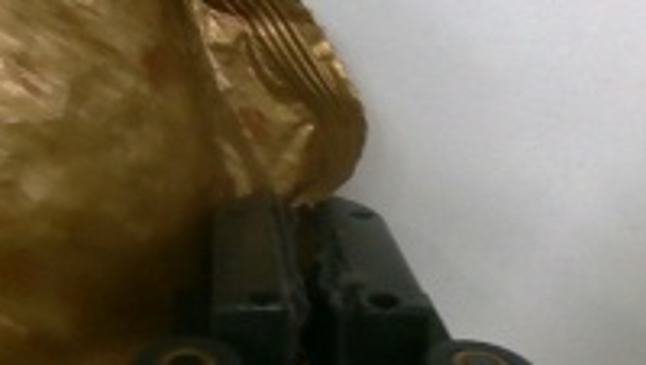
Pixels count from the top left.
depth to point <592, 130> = 0.131 meters
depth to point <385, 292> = 0.077 meters
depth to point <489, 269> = 0.122 meters
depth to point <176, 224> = 0.085 meters
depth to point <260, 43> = 0.091 meters
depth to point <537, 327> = 0.123 meters
